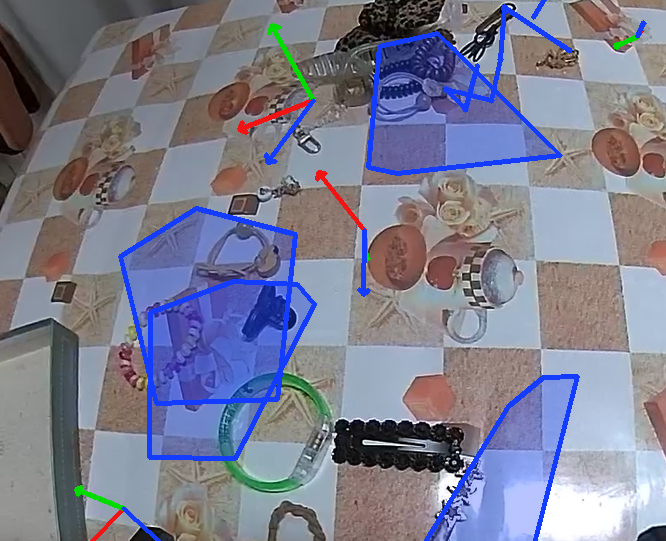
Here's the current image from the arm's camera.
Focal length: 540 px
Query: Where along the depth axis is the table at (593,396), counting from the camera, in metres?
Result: 0.301
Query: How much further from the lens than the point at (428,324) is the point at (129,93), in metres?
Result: 0.195
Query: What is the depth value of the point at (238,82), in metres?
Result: 0.508
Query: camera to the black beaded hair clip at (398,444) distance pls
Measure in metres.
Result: 0.312
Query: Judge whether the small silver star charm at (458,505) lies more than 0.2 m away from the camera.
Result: yep
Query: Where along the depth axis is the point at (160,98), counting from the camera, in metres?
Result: 0.524
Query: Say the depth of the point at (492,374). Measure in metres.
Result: 0.322
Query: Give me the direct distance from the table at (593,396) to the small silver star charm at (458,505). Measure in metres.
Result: 0.110
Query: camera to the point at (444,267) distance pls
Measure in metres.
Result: 0.364
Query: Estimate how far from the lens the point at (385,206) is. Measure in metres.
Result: 0.399
